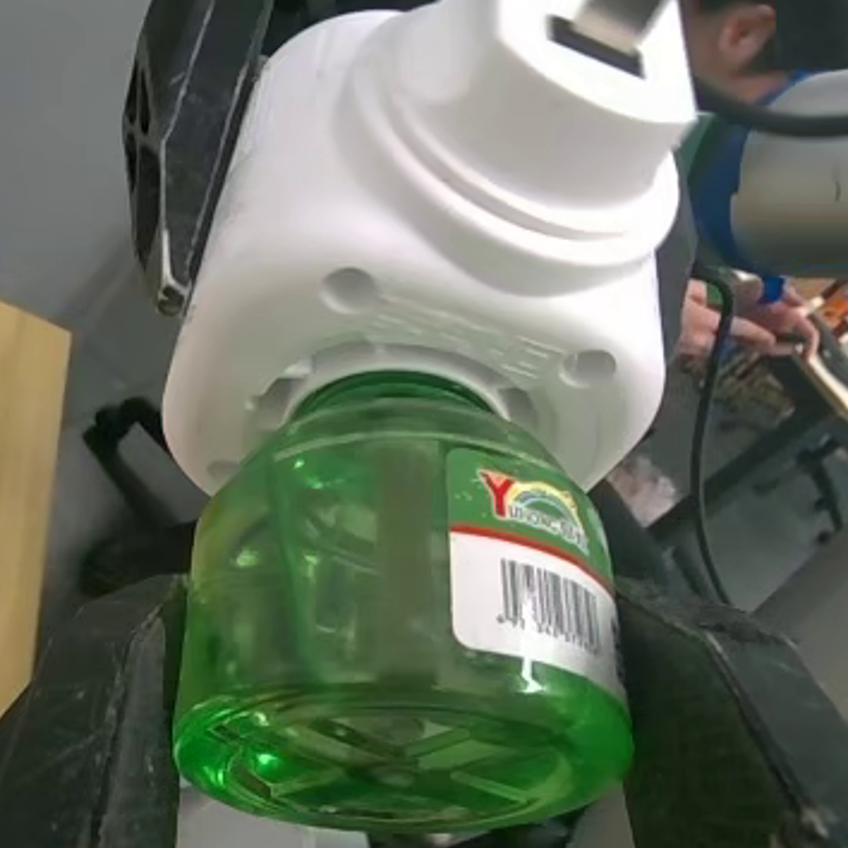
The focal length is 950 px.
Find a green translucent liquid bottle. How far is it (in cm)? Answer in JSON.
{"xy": [403, 636], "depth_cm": 7.4}
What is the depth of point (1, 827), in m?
0.063
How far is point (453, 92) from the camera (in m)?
0.080
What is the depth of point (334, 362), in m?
0.102
